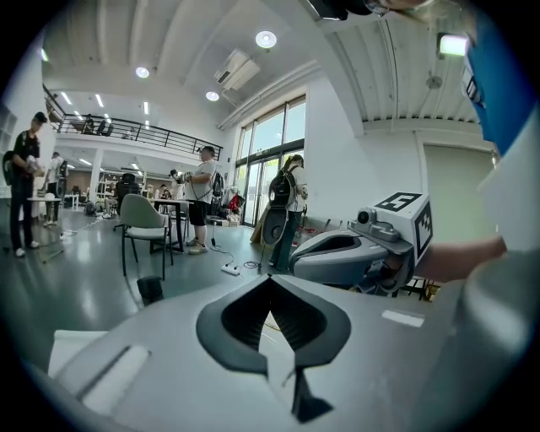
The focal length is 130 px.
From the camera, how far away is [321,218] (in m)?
2.09

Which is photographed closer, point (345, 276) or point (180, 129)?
point (345, 276)

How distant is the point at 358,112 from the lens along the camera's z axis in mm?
1458

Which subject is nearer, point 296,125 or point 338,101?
point 338,101

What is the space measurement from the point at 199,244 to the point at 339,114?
3.79 meters

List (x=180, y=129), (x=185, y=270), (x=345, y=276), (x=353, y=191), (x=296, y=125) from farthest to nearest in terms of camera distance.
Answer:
(x=180, y=129) → (x=296, y=125) → (x=353, y=191) → (x=185, y=270) → (x=345, y=276)

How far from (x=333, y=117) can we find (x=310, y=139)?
73.2cm

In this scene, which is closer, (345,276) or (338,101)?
(345,276)

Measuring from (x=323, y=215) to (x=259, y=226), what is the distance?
1.35m

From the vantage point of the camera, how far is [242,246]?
2365 mm

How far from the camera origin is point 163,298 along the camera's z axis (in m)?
0.73

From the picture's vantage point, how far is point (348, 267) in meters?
0.11

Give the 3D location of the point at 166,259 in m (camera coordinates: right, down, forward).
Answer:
(-1.313, 0.616, 1.332)

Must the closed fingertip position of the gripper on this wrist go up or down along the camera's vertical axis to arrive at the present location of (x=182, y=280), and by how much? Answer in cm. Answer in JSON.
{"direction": "down", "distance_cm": 62.8}

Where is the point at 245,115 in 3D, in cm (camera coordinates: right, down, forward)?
(-94.1, -412.3, 459.5)

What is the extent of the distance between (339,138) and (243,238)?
3093 millimetres

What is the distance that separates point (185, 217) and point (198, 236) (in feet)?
1.87

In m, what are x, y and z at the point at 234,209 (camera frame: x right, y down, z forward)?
(-1.179, -0.084, 4.429)

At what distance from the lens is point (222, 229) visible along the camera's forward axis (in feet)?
12.16

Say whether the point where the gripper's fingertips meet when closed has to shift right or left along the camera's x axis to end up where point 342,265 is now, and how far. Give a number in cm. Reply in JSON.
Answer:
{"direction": "right", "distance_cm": 6.6}

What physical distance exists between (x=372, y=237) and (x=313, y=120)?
11.488 ft

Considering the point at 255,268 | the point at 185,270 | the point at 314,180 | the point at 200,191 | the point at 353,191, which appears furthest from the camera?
the point at 314,180

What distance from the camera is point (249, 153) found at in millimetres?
4750

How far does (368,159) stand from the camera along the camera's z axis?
1852mm

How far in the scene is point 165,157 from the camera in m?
4.02

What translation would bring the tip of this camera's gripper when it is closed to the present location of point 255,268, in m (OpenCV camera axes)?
(-0.177, 0.690, 1.465)

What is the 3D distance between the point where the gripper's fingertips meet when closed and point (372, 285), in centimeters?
12.9
